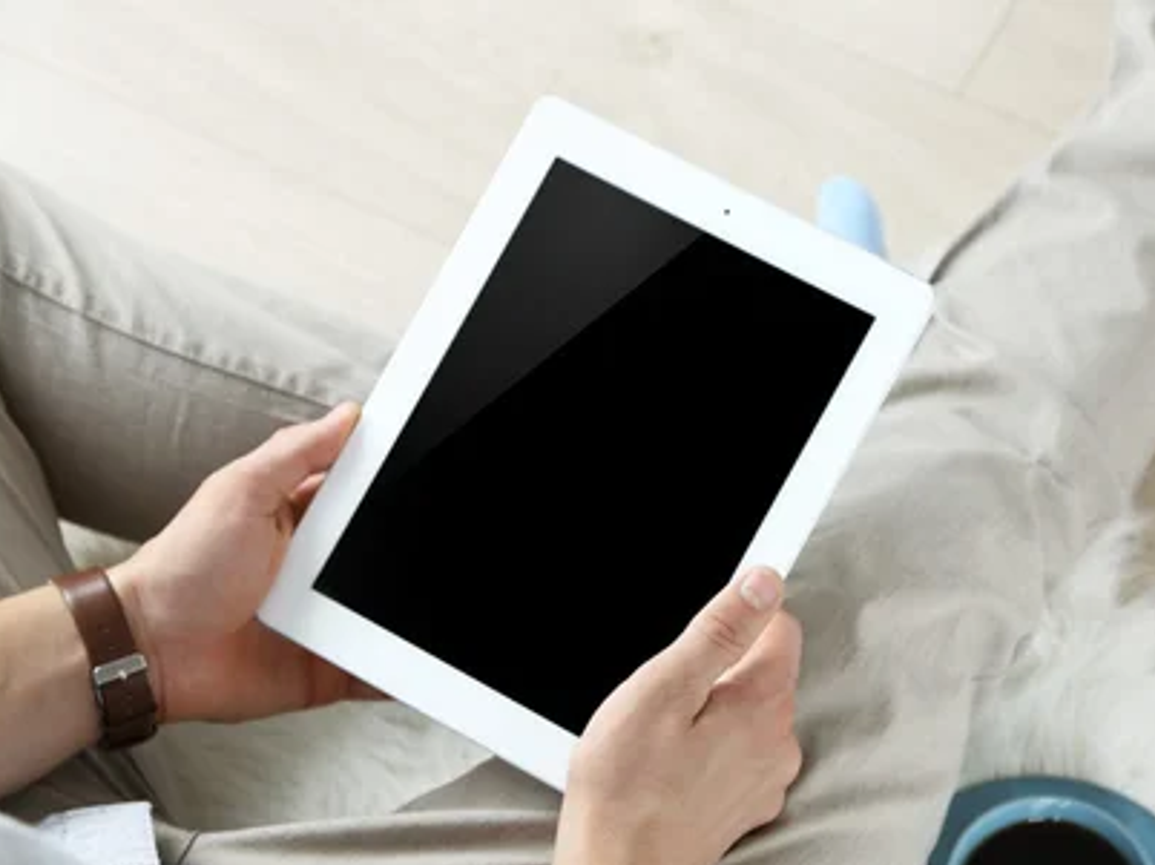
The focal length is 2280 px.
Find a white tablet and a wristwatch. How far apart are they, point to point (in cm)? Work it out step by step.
White tablet: at (590, 435), depth ≈ 88.1 cm
Wristwatch: at (110, 659), depth ≈ 86.1 cm
Gap across the image ≈ 20.0 cm
Depth gap = 88.1 − 86.1 = 2.0 cm
Total distance = √(gap across the image² + depth gap²) = √(20.0² + 2.0²) = 20.1 cm
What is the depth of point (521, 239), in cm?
87.9
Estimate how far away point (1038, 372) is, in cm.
96.5
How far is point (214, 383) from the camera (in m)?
0.92
